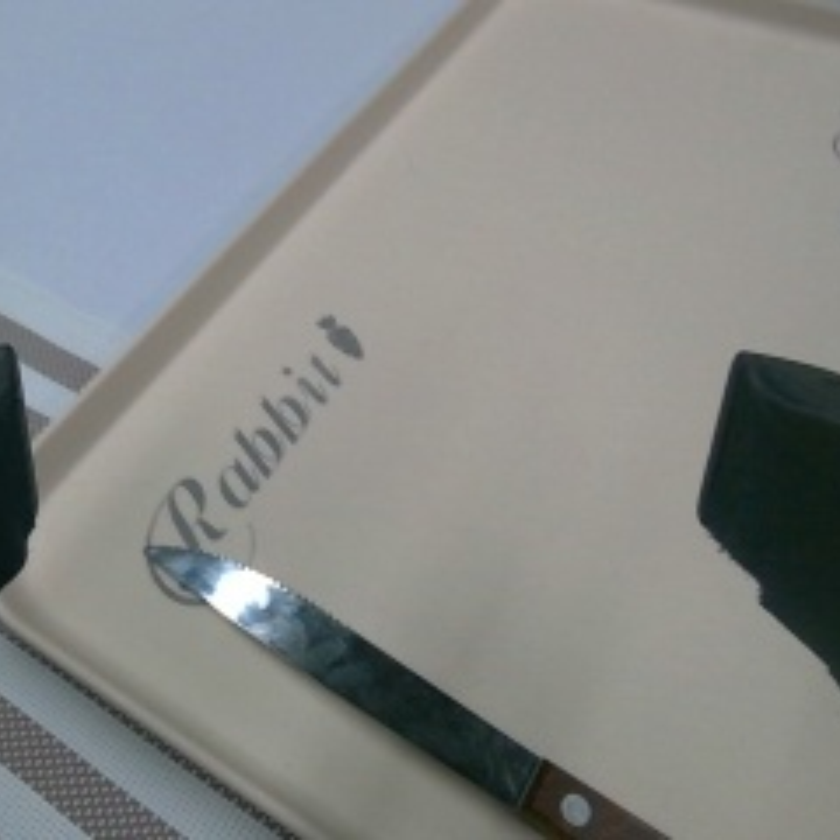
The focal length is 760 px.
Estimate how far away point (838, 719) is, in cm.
17.4
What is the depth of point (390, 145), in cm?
29.6
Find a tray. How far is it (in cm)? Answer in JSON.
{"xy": [551, 404], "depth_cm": 22.5}
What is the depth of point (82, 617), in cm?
19.1
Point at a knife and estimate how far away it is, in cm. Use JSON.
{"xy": [362, 673], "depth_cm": 18.2}
